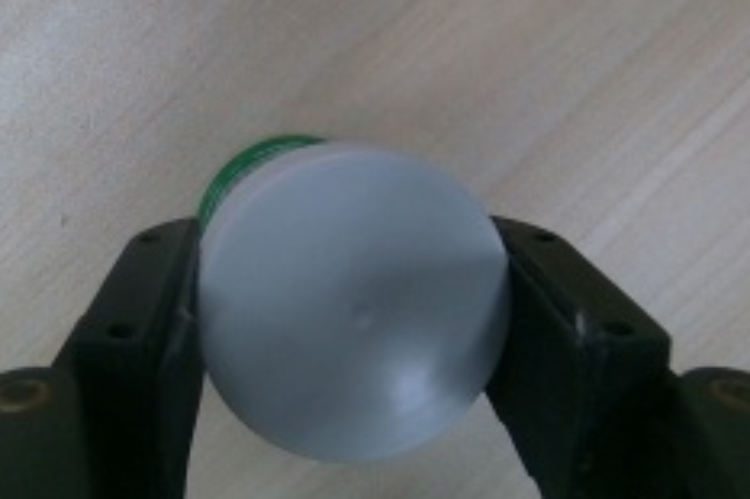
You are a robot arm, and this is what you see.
Give your best guess for how wide the small round container is.
Just about 1.5 inches.
